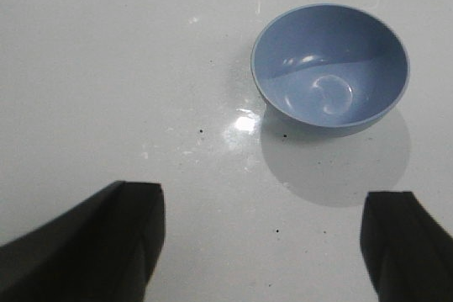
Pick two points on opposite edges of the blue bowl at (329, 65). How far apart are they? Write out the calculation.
Physical size ≈ 13.2 cm
Opposite edges: (251, 66), (408, 66)
Apparent size = 408 - 251 = 157 px
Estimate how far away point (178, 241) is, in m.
0.33
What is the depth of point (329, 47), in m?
0.41
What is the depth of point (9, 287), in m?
0.07
